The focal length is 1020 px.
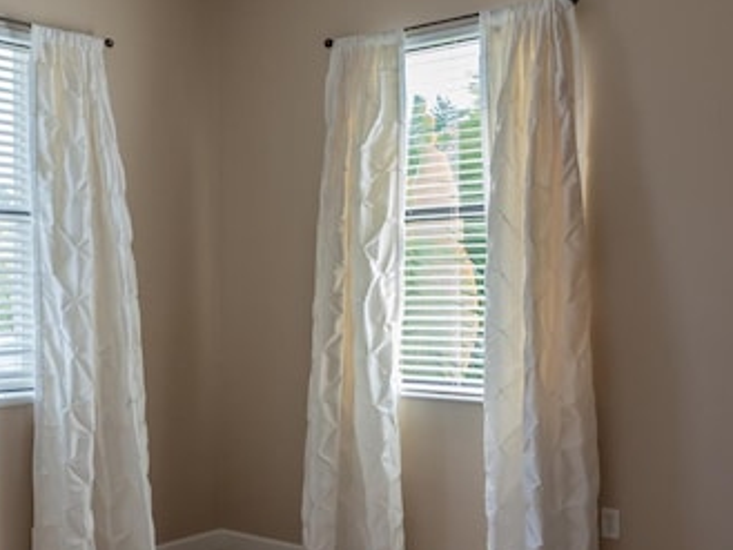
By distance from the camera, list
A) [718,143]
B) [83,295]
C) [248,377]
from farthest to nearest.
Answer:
[248,377], [83,295], [718,143]

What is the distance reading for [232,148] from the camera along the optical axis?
4802 mm

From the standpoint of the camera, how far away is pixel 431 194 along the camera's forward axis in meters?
4.11

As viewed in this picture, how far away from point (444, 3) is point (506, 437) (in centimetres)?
173

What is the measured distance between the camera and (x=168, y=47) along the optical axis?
15.3ft

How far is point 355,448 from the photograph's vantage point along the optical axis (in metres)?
4.19

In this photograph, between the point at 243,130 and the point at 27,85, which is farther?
the point at 243,130

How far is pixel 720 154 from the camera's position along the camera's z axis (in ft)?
11.1

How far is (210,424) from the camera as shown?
4.80m

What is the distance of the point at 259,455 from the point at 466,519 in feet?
3.73

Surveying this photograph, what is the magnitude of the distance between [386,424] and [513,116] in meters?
1.30

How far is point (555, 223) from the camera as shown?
142 inches

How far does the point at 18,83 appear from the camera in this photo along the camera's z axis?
4017mm

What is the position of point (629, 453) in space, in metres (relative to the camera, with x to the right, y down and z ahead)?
(0.92, 0.63, 3.55)

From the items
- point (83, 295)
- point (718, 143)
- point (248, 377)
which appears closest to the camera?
point (718, 143)

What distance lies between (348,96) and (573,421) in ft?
5.43

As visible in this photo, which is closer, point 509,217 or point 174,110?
point 509,217

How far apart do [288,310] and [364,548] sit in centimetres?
112

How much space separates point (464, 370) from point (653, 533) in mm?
946

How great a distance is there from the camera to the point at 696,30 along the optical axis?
3439mm

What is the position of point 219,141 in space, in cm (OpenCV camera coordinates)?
(-70, -63, 485)

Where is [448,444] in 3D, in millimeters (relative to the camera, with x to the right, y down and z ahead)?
(328, 676, 4032)
